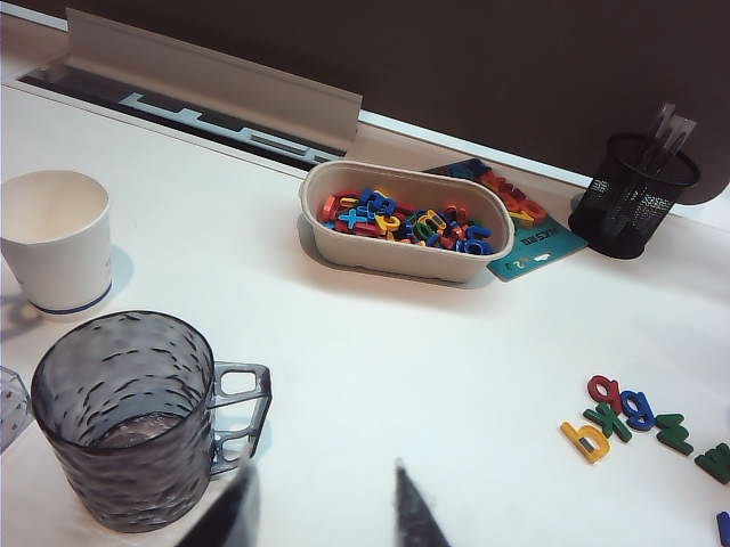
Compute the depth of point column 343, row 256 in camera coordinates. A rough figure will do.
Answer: 17 inches
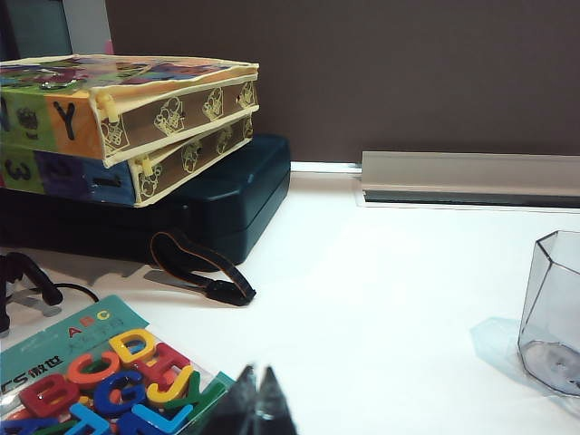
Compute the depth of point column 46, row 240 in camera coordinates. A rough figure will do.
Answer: 19 inches
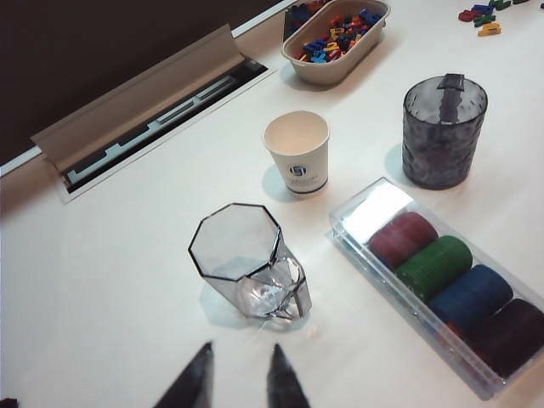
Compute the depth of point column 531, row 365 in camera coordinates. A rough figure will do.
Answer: 12 inches
